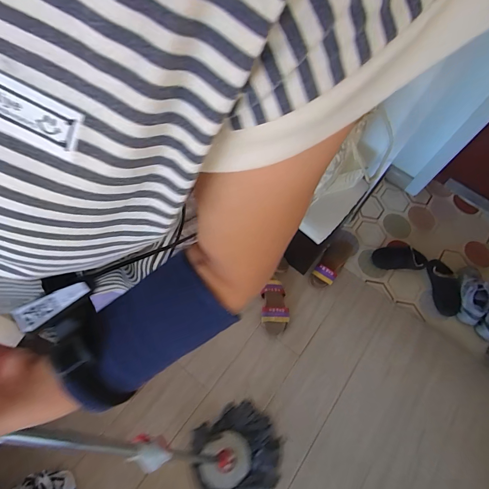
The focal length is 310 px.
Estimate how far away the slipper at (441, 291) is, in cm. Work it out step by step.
Edges: (438, 259), (451, 317)
Actual span across the line of sight: about 26.5 cm
Span in pixels = sqrt((451 - 438)^2 + (317 - 259)^2) = 59 px
Distance = focal length * actual span / span in pixels = 310 * 26.5 / 59 = 139.2 cm
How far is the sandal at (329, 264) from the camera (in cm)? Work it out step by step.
Edges: (346, 241), (316, 286)
Actual span across the line of sight: about 24.9 cm
Span in pixels = sqrt((346 - 316)^2 + (286 - 241)^2) = 54 px
Distance = focal length * actual span / span in pixels = 310 * 24.9 / 54 = 142.9 cm
